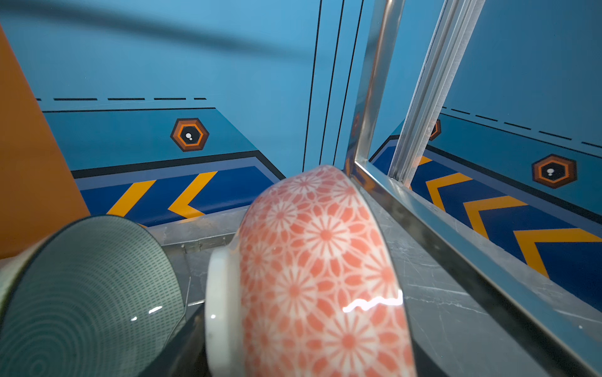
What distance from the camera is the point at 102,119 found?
9.54 inches

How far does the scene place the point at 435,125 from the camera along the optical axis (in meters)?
0.455

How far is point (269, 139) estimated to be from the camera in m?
0.350

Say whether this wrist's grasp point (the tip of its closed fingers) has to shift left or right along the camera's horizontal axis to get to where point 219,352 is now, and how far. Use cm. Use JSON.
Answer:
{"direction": "left", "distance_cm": 2.2}

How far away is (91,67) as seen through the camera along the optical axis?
0.220m

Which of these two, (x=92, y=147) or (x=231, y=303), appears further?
(x=92, y=147)

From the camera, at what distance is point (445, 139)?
0.442 meters

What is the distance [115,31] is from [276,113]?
199mm

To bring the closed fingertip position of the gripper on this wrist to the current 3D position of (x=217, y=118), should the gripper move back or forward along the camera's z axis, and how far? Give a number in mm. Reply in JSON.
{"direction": "forward", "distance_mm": 203}

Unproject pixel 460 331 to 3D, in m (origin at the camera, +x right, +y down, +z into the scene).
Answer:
(0.171, 0.141, 0.216)

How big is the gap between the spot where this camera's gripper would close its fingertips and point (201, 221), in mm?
261

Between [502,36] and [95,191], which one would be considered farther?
[502,36]

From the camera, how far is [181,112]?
0.275m

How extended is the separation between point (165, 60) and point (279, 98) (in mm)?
151

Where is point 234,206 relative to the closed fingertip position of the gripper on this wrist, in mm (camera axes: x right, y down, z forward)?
(-108, -16, 279)

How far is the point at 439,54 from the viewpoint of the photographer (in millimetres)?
400

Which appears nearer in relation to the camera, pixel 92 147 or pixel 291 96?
pixel 92 147

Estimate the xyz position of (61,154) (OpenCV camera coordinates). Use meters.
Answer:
(-0.265, -0.033, 0.239)

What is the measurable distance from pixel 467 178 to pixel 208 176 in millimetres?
485

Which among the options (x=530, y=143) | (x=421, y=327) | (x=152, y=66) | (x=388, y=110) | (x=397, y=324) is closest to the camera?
(x=397, y=324)

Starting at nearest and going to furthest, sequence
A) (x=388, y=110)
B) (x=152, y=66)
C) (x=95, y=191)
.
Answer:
1. (x=152, y=66)
2. (x=95, y=191)
3. (x=388, y=110)

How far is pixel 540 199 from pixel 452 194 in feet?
0.409

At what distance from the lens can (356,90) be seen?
15.09 inches

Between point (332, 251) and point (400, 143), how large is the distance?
51.1 cm

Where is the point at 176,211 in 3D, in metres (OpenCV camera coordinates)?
(-0.186, 0.038, 0.332)

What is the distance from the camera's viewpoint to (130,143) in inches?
10.44

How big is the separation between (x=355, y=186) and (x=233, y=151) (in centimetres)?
28.4
